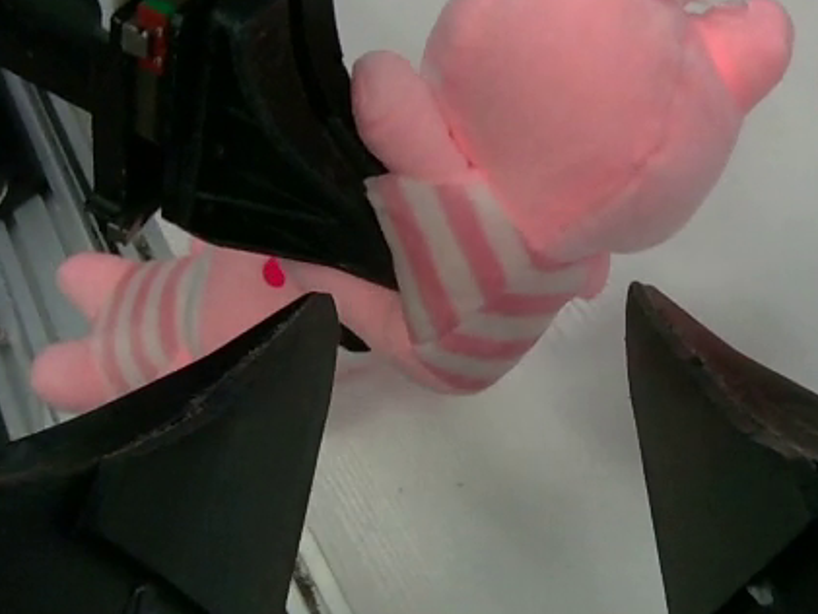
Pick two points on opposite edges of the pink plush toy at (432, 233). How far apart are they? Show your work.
Real size: about 9.6 cm
Endpoints: (358, 126), (520, 359)
Size in pixels = sqrt((520 - 358)^2 + (359 - 126)^2) = 284 px
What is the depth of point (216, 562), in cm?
8.5
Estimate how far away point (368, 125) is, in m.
0.24
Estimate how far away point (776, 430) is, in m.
0.08
